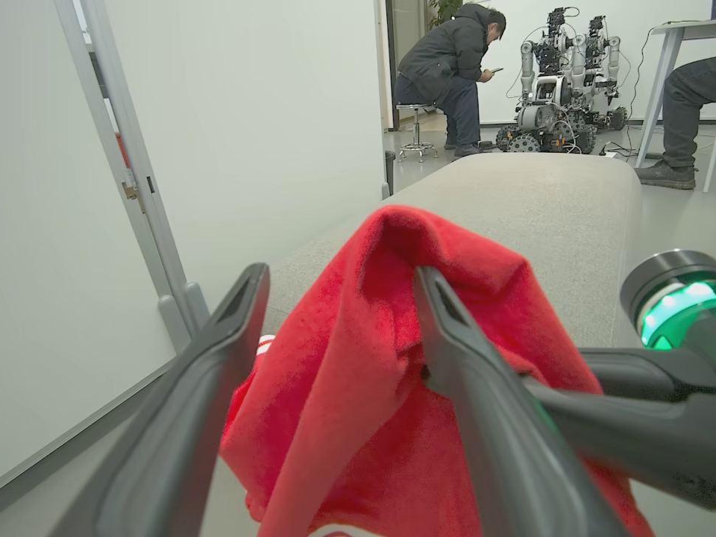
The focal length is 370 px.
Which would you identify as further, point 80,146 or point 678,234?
point 678,234

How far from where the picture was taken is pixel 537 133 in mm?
2481

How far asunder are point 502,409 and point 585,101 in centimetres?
328.7

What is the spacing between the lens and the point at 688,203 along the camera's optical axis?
1.56m

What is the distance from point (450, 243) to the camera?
0.10 meters

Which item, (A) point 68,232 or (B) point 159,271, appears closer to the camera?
(A) point 68,232

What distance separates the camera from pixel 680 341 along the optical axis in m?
0.14

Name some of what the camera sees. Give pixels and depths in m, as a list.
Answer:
- clothing [360, 388]: 0.094 m
- seat [547, 201]: 0.745 m

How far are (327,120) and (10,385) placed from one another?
1.04m

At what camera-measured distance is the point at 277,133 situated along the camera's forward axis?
1007 mm

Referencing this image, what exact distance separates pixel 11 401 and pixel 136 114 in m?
0.58

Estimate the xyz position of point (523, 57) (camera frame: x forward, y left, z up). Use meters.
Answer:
(2.580, -1.168, 1.490)

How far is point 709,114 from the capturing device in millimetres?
2743

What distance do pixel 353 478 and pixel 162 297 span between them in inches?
31.88

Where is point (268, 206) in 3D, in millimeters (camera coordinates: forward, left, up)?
(1032, 254, 178)

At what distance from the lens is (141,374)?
796 mm

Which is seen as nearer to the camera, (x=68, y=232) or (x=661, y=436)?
(x=661, y=436)

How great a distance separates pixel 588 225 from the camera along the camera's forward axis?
2.141 ft
